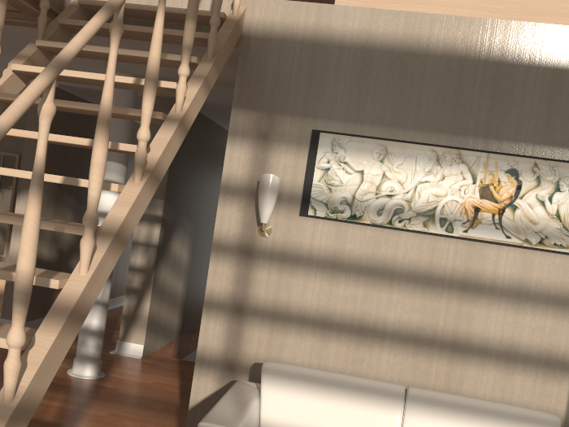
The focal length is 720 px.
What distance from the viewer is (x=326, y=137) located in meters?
4.08

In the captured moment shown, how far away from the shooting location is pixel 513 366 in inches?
155

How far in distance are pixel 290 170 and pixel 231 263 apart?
635 mm

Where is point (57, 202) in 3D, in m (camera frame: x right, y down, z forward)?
(-2.26, -0.11, 7.04)

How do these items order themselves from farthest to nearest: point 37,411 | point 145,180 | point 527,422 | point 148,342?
1. point 148,342
2. point 37,411
3. point 527,422
4. point 145,180

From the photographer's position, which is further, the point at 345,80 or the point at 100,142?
the point at 345,80

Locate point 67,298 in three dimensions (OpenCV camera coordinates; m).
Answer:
(-0.71, 0.27, 2.29)

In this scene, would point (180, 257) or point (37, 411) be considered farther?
point (180, 257)

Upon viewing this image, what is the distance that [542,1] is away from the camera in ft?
13.6

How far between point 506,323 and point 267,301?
1305 millimetres

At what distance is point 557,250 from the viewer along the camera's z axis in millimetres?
3919

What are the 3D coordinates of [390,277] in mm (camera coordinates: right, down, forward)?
(586, 357, 4036)

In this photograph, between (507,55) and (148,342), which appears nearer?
(507,55)

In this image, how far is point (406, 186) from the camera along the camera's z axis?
13.2ft

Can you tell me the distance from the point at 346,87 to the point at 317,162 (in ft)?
1.46

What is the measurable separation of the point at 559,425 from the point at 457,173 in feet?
4.51

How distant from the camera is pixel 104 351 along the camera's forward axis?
6539 mm

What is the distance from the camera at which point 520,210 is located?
12.9ft

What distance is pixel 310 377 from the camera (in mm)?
3642

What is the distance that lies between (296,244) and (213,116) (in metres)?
3.75

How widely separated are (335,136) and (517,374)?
64.0 inches

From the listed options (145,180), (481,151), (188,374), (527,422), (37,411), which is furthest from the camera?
(188,374)

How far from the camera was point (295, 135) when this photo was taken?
4.11 metres
